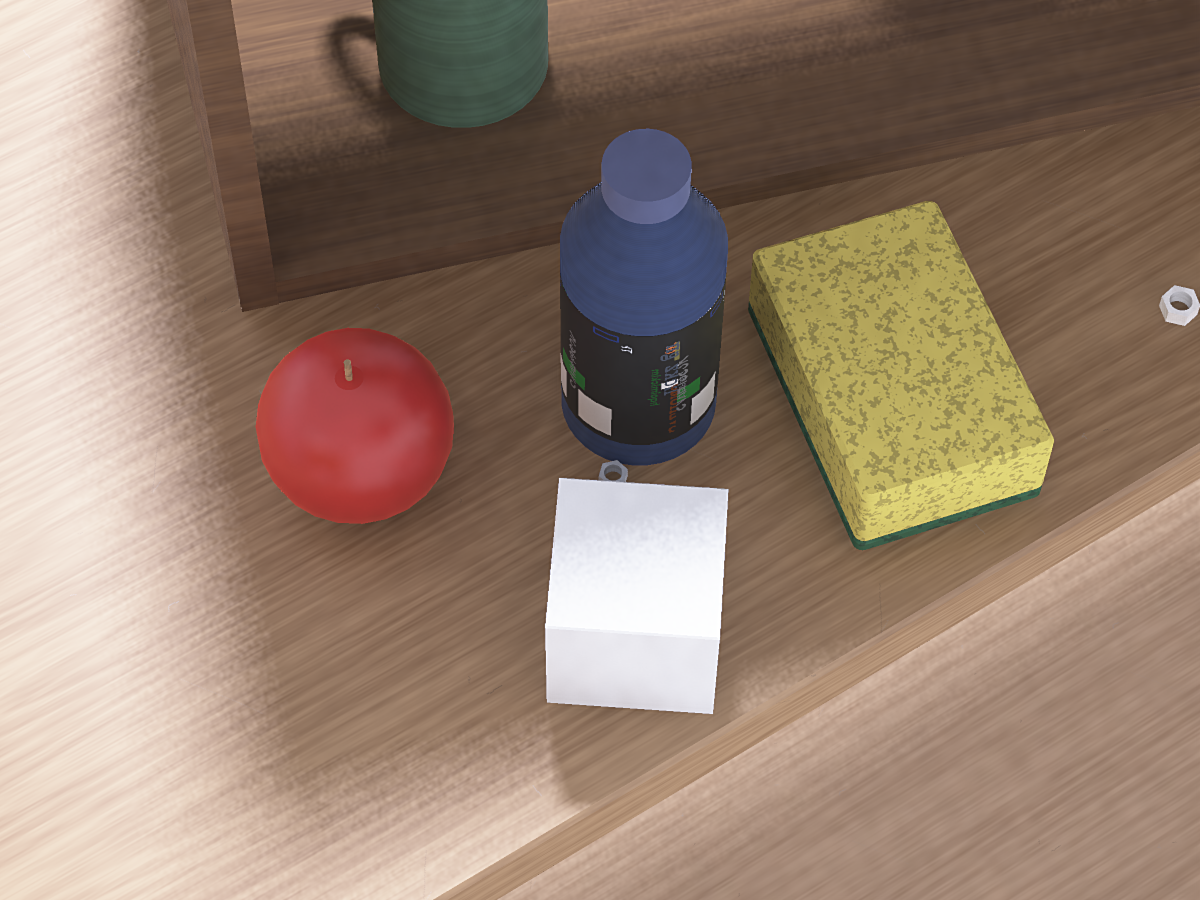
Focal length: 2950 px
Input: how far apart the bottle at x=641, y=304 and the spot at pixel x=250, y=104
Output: Estimated: 0.235m.
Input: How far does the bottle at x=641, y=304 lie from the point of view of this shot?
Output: Estimated at 1.008m.
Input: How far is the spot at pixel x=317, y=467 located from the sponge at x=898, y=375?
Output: Roughly 0.213m.
